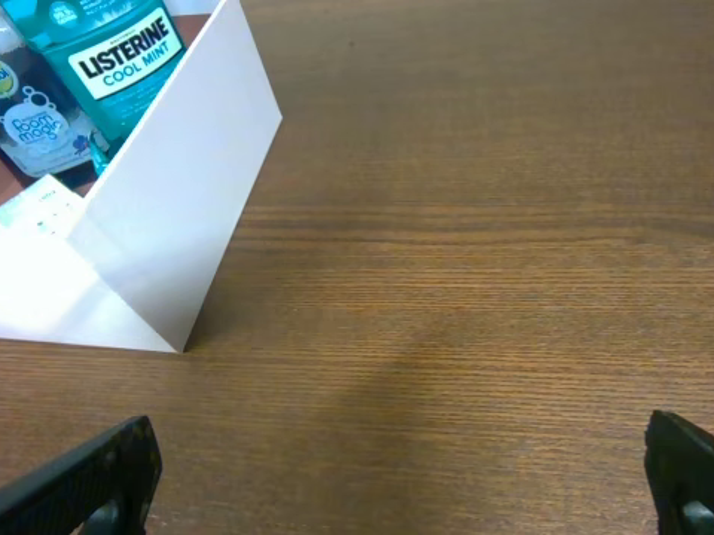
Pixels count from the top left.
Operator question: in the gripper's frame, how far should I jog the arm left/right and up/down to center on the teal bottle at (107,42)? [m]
0.15 m left / 0.07 m up.
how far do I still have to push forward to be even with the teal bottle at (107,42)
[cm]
20 cm.
